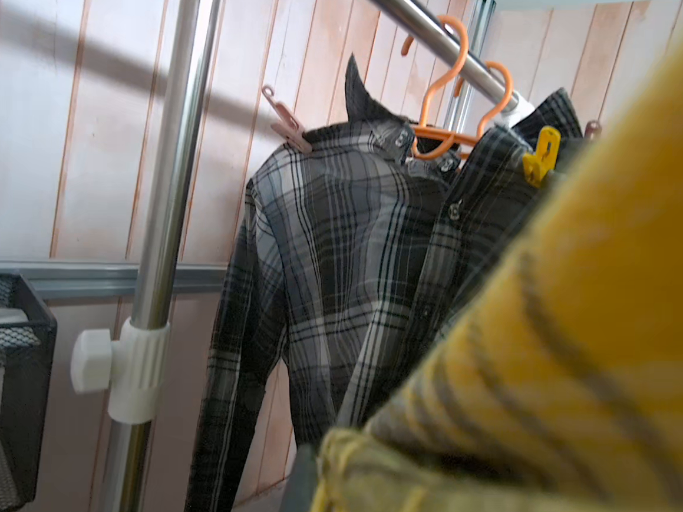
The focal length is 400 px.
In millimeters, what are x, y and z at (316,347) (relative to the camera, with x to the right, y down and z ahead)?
(-27, 88, 413)

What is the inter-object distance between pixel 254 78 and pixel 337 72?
154 millimetres

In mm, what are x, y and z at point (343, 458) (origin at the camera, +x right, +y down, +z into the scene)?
(0, 40, 86)

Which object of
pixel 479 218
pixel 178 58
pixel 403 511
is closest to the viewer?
pixel 403 511

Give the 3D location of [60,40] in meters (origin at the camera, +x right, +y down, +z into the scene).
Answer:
(-0.255, -0.182, 0.336)

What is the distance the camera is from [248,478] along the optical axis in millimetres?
680

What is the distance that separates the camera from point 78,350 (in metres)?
0.201

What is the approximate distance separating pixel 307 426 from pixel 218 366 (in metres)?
0.112

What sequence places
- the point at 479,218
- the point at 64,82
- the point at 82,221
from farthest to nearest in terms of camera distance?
1. the point at 82,221
2. the point at 64,82
3. the point at 479,218

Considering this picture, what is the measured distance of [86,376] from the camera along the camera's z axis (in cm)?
19.5

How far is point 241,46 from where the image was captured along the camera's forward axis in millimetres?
470

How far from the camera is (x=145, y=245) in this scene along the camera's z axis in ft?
0.685

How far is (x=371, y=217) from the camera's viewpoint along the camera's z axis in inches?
13.89

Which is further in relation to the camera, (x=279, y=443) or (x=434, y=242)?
(x=279, y=443)

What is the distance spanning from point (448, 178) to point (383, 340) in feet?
0.439

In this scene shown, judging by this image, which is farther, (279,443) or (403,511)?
(279,443)

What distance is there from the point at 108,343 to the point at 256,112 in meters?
0.378

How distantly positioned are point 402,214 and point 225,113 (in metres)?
0.278

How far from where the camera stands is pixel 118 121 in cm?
39.1

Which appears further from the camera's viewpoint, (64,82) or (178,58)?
(64,82)

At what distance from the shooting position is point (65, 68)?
1.133 feet

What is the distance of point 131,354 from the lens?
8.22 inches

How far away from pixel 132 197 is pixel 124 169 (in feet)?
0.095
